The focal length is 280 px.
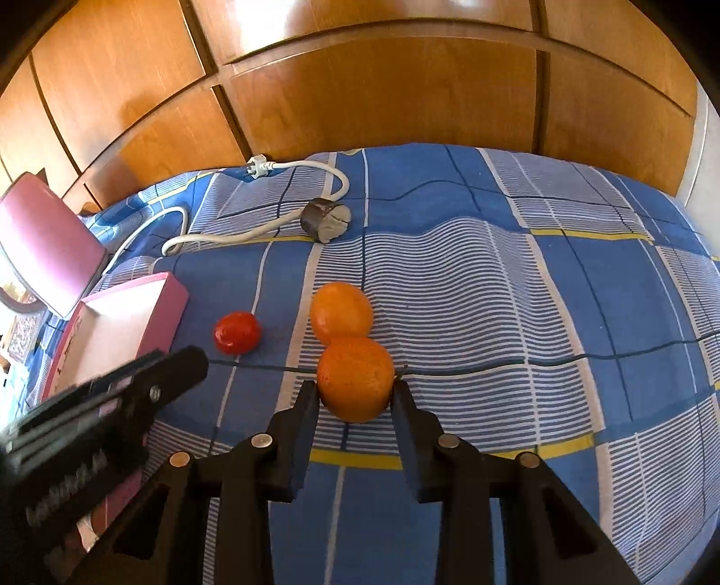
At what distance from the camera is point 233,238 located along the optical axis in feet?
0.657

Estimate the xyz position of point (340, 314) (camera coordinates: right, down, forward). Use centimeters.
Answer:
(-0.7, 0.0, 13.8)

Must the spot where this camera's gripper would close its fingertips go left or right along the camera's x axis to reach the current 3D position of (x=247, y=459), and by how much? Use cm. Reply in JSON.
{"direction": "left", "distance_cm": 3.2}

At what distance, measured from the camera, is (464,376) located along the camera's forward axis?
129 mm

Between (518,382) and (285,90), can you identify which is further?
(285,90)

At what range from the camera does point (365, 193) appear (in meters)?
0.233

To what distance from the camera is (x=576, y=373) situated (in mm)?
112

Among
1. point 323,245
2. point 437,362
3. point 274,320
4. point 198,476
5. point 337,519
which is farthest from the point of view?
point 323,245

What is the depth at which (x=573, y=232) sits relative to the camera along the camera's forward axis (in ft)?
0.548

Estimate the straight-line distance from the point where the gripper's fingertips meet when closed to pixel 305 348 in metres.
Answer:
0.045

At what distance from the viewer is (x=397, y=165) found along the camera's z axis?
0.246 m

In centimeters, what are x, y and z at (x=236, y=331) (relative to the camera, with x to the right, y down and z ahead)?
(-7.0, 1.0, 15.3)

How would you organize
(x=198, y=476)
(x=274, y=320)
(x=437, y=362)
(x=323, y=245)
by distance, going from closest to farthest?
1. (x=198, y=476)
2. (x=437, y=362)
3. (x=274, y=320)
4. (x=323, y=245)

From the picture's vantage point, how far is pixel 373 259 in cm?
18.6

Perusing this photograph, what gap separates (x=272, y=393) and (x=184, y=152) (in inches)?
14.82

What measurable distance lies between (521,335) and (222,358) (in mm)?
180

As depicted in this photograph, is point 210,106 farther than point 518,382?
Yes

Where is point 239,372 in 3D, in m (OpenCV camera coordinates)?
(-0.071, 0.036, 0.158)

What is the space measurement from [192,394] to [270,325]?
0.071 m

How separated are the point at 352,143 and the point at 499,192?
19.1cm

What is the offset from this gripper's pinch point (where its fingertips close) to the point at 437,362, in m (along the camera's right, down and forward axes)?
(0.042, -0.011, 0.008)

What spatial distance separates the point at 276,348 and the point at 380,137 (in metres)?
0.277

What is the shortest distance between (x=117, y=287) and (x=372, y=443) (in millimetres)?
268

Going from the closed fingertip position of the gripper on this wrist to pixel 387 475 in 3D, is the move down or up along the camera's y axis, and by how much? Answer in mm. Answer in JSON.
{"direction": "down", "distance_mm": 37}

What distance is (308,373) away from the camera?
15.0 centimetres

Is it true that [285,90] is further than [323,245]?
Yes

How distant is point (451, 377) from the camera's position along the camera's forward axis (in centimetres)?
13.1
